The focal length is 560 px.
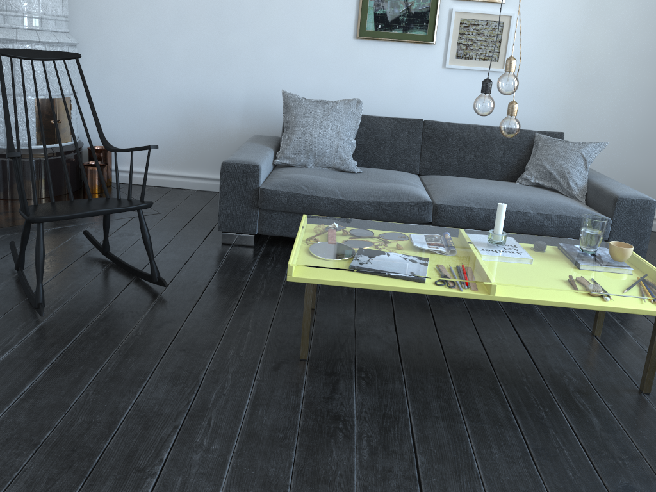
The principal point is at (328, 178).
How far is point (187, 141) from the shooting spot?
4.24 metres

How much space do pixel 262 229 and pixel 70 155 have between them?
1.65 meters

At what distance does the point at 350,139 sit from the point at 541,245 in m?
8.52

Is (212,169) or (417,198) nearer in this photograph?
(417,198)

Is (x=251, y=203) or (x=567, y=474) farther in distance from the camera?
(x=251, y=203)

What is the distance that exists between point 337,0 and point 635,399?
3.01 meters

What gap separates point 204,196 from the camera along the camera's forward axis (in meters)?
4.13

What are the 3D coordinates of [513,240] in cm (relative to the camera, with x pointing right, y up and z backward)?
(367, -122, -1116)

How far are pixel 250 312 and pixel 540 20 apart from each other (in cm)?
291

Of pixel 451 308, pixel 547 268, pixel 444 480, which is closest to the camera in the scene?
pixel 444 480

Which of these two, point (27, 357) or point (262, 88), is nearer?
point (27, 357)

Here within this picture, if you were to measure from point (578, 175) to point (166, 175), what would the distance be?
2880mm

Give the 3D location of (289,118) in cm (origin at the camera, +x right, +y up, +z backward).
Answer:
(-24, 38, -358)

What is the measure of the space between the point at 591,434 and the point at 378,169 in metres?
2.17

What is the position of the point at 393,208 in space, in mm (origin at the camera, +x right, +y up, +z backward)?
(356, -161, -3055)

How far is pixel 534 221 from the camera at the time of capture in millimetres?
3031

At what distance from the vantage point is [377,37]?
4007 millimetres

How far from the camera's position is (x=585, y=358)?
7.41ft

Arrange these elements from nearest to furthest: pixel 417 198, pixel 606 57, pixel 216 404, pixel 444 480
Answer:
pixel 444 480
pixel 216 404
pixel 417 198
pixel 606 57

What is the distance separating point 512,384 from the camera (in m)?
2.03

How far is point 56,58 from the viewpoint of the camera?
2.79 m

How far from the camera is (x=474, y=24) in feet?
13.0

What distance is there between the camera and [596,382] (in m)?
2.09
